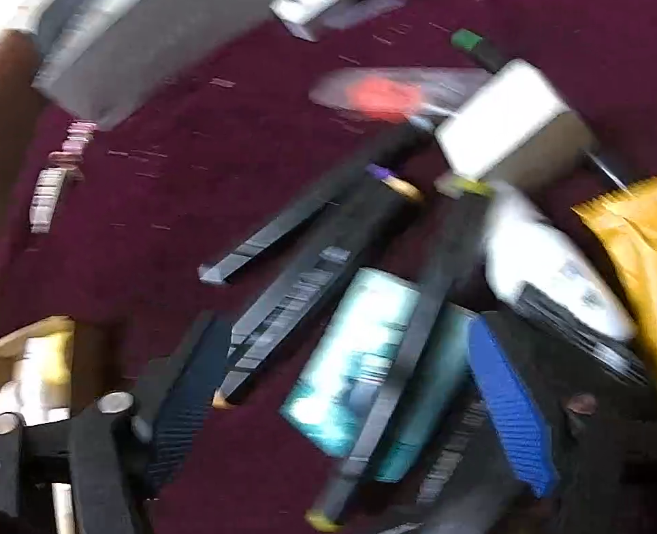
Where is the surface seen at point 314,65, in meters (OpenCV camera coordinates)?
(-0.011, -0.140, 0.270)

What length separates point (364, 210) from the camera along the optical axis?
0.192m

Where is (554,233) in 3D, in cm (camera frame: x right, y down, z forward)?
(7.8, -1.0, 13.1)

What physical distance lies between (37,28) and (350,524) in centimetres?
182.4

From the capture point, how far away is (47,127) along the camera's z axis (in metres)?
0.563

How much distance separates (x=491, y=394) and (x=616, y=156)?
0.397ft

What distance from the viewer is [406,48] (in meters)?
0.234

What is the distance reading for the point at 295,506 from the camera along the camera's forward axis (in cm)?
17.3

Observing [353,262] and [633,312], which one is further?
[353,262]

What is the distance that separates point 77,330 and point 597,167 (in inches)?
12.55

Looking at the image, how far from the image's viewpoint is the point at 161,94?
0.370m

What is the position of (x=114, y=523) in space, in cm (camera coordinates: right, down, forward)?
(-3.2, 3.9, 4.8)

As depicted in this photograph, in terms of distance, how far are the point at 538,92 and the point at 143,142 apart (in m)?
0.341

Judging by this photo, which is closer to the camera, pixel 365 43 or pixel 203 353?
pixel 203 353

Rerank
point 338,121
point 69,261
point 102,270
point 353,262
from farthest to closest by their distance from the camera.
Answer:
1. point 69,261
2. point 102,270
3. point 338,121
4. point 353,262

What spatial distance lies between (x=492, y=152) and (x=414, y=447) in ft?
0.367

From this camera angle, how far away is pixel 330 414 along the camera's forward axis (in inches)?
6.28

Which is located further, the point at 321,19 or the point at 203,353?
the point at 321,19

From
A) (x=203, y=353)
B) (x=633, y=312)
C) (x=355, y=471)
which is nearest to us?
(x=203, y=353)

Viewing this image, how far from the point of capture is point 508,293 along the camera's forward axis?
142 mm

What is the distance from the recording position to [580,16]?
7.01 inches

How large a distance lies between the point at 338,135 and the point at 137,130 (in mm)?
243

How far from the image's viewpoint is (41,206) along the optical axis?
1.345 feet
